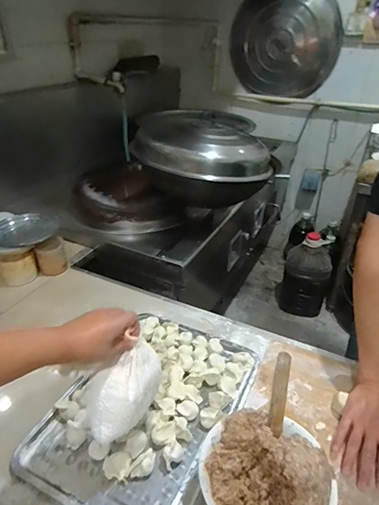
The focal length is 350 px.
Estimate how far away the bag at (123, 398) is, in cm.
55.1
